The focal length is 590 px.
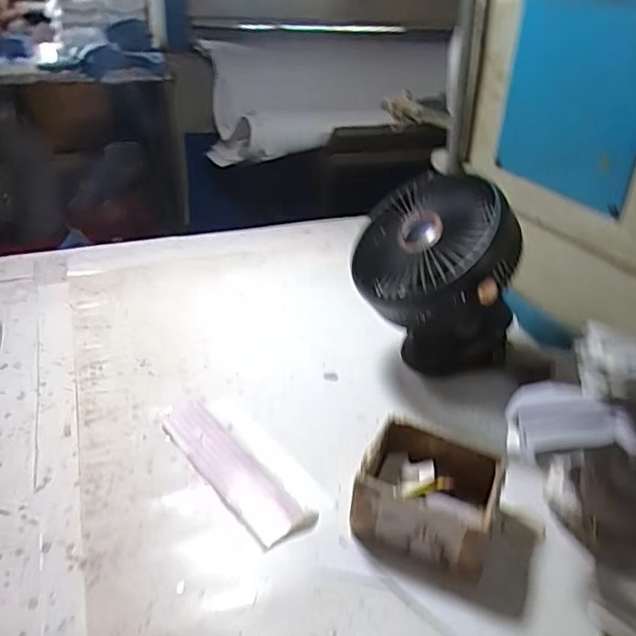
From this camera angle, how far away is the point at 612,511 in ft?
1.586

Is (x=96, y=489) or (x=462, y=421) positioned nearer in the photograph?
(x=96, y=489)

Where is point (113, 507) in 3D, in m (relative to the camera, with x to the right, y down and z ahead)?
(-0.196, 0.182, 0.564)

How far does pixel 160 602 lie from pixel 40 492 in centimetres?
18.0

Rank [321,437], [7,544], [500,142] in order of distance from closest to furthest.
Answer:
[7,544]
[321,437]
[500,142]

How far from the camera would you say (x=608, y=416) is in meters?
0.461

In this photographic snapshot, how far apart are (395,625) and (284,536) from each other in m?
0.126

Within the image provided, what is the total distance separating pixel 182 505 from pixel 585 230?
0.575m

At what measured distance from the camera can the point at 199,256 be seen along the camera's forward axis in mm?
1052

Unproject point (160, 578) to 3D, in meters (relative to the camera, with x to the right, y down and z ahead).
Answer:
(-0.134, 0.221, 0.500)

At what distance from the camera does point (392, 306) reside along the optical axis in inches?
26.47

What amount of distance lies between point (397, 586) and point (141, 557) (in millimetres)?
224

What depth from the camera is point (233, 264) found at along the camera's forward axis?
102.0 centimetres

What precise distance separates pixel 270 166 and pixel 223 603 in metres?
2.094

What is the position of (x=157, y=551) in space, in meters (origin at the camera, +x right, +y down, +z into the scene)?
(-0.143, 0.209, 0.526)

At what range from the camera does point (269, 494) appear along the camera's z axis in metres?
0.583

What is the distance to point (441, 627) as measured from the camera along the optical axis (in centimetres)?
47.0

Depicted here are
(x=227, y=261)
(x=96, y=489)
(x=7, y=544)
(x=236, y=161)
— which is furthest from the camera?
(x=236, y=161)

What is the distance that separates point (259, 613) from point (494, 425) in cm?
34.8

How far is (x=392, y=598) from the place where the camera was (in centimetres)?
48.7

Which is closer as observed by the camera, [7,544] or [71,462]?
[7,544]

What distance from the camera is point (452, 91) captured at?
943 millimetres

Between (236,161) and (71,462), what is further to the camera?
(236,161)
